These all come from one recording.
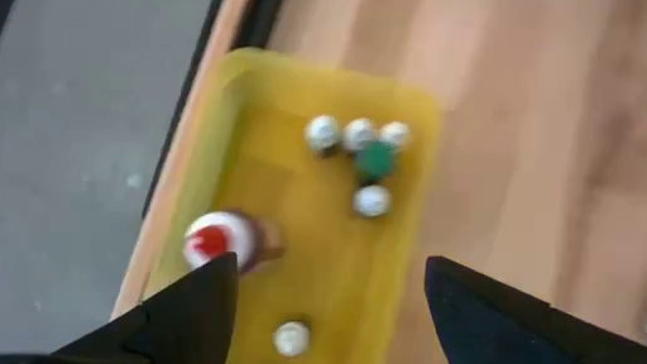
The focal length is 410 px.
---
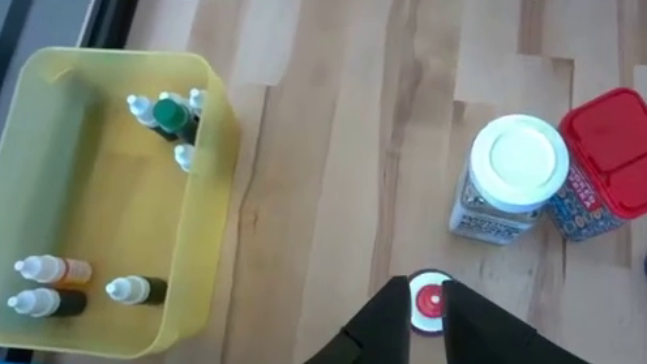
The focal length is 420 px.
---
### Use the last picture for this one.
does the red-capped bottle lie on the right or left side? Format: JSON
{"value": "right"}

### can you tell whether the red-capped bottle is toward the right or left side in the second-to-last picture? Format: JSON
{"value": "left"}

